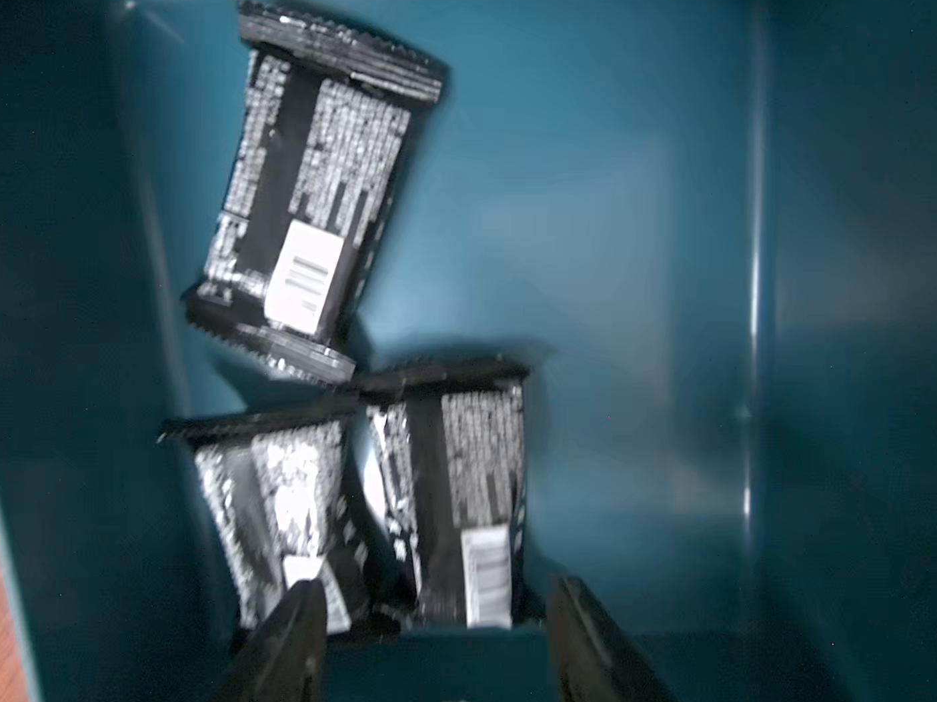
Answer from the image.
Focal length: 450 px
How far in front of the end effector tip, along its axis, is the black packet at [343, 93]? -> 7.2 centimeters or so.
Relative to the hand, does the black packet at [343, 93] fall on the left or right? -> Left, that's it.
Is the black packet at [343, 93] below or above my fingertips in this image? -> The black packet at [343, 93] appears above the fingertips in the image.
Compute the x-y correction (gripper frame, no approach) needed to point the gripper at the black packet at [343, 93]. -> It's 2.8 centimeters left and 9.2 centimeters up in the gripper's frame.
